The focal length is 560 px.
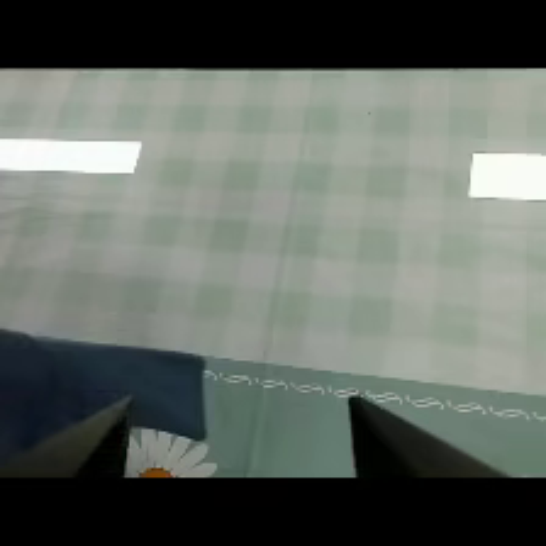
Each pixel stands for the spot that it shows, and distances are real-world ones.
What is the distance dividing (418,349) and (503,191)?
0.19m

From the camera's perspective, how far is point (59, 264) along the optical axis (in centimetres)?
63.9

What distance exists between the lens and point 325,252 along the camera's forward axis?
1.907ft

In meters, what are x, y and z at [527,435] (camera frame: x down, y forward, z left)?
(0.112, 0.476, -0.246)

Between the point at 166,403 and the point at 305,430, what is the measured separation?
13.9 centimetres

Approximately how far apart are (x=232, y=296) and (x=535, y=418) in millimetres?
298

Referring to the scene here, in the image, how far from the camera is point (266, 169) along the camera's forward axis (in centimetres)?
63.4

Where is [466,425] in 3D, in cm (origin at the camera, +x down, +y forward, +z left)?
(10.6, 48.8, -20.0)

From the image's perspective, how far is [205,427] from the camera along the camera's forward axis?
1.744 feet

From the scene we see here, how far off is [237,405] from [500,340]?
0.25 m

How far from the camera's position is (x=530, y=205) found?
558 mm

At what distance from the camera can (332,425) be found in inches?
20.07

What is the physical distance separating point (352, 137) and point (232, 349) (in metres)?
0.28

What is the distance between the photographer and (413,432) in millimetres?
160

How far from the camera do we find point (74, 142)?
0.70m

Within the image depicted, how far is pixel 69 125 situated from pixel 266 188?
0.28 meters

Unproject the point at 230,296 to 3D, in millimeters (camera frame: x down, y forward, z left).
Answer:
(-8, 582, 7)

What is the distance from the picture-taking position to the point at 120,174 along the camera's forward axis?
0.67m
